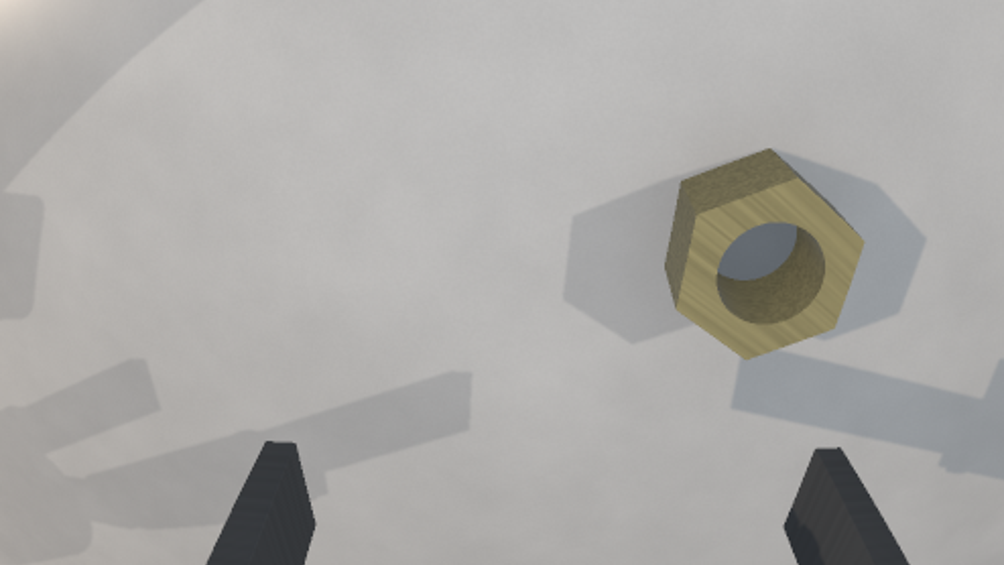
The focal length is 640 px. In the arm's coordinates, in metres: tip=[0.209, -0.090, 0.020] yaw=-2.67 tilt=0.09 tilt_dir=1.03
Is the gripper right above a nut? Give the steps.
Nut: pixel (779, 293)
Going straight down, the gripper lands at: (565, 298)
Offset right in the picture ≈ 0.050 m
Offset up in the picture ≈ 0.012 m
Picture right, in the arm's axes = (cos(yaw), sin(yaw)) = (cos(-2.67), sin(-2.67)) = (-0.891, -0.454)
Picture up, in the arm's axes = (-sin(yaw), cos(yaw)) = (0.454, -0.891)
Move = offset right × picture right + offset up × picture up = 0.050 × (-0.891, -0.454) + 0.012 × (0.454, -0.891) = (-0.039, -0.033) m
Goal = tip + move = (0.209, -0.090) + (-0.039, -0.033) = (0.170, -0.123) m
Length of the move = √((-0.039)² + (-0.033)²) = 0.051 m
Lined up (within 0.02 m)? 0.051 ≥ 0.02, so no
